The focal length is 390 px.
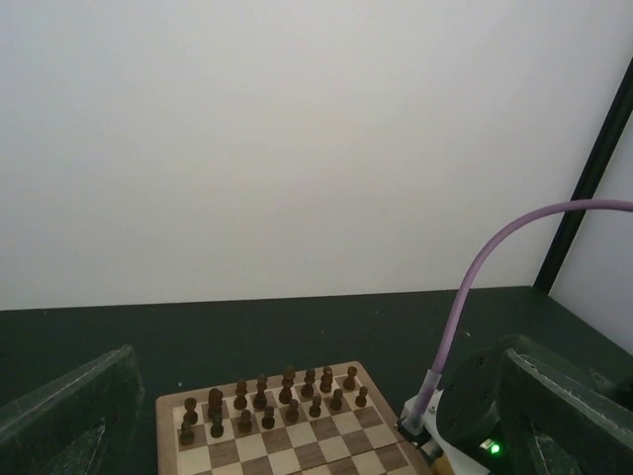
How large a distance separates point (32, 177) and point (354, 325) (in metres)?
0.573

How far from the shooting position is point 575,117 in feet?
2.642

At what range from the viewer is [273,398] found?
50.4 centimetres

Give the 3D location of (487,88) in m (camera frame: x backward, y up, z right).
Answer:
(-0.721, 0.285, 0.317)

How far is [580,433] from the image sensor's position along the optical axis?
0.215 ft

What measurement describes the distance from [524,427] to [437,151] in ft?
2.382

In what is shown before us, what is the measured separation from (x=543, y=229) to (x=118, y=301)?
3.091 ft

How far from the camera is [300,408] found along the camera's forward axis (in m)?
0.497

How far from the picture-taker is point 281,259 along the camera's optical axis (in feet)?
2.492

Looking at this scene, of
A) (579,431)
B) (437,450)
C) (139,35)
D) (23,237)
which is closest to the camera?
(579,431)

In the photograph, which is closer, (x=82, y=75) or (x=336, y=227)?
(x=82, y=75)

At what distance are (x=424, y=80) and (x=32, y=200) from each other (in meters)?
0.671

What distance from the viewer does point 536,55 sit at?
71.8cm

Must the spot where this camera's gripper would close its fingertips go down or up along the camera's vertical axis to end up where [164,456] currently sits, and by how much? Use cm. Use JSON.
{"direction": "down", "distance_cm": 19.9}

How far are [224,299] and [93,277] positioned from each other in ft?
0.760

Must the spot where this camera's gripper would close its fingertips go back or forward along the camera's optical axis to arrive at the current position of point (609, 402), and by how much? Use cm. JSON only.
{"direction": "back", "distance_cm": 2.8}

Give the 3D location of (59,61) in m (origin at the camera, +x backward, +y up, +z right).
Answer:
(-0.524, 0.244, -0.353)

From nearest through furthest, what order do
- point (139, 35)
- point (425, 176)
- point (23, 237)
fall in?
point (139, 35)
point (23, 237)
point (425, 176)

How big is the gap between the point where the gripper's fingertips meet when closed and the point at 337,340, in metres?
0.589

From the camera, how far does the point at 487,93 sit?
725 millimetres

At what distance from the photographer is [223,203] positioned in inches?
26.66

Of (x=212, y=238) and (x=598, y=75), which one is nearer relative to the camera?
(x=212, y=238)

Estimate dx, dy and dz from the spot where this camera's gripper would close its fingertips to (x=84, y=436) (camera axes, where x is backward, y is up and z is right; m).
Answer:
(0.016, -0.008, -0.049)

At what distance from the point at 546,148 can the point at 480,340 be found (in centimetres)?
43.7

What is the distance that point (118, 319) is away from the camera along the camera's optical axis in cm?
64.6

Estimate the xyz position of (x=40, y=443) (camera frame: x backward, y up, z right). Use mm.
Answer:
(-63, -33, -45)

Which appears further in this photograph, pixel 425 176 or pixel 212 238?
pixel 425 176
